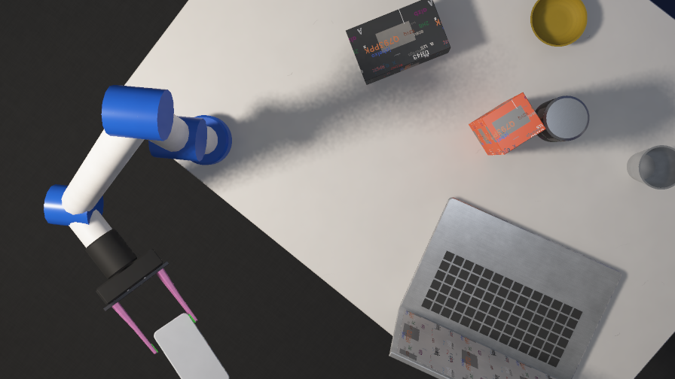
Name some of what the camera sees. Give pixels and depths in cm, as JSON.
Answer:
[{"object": "laptop", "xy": [499, 301], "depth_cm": 131.0}, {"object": "bowl", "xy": [558, 21], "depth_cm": 128.8}, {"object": "box", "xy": [398, 40], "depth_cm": 125.2}]

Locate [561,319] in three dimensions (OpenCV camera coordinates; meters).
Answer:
(0.399, 0.233, 1.302)

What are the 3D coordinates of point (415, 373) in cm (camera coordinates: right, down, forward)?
(21.9, 51.7, 204.9)

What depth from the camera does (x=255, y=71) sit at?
1.341 meters

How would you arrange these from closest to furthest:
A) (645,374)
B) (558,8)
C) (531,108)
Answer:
(531,108) → (558,8) → (645,374)

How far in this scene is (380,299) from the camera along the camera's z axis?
1.340 m

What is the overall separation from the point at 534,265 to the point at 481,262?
94mm

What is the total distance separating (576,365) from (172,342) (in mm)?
714

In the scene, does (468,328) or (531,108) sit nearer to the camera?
(531,108)

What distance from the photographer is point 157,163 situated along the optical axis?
2.085m

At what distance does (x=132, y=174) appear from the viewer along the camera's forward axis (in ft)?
6.864

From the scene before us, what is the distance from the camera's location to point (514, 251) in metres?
1.304

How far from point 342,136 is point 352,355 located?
36.36 inches

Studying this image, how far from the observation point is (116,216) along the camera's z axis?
2.102 metres

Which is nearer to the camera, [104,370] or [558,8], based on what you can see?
[558,8]

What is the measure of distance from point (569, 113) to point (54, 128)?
4.939 ft

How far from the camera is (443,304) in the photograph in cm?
131.9

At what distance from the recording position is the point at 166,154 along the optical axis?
3.783 ft
